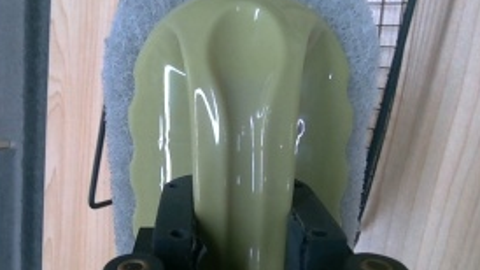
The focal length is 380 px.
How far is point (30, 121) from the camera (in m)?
1.344
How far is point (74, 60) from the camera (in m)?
0.381
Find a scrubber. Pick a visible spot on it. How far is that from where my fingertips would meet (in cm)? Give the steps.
Where the fingertips would meet: at (227, 211), depth ≈ 11.4 cm
Scrubber: at (242, 56), depth ≈ 7.9 cm
Ahead = object depth − fingertip depth = 7.9 − 11.4 = -3.5 cm
Right of the fingertips ≈ 0.0 cm
Down from the fingertips ≈ -3.4 cm
Straight-line distance = √(ahead² + right² + down²) = √((-3.5)² + 0.0² + (-3.4)²) = 4.9 cm
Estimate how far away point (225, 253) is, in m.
0.086
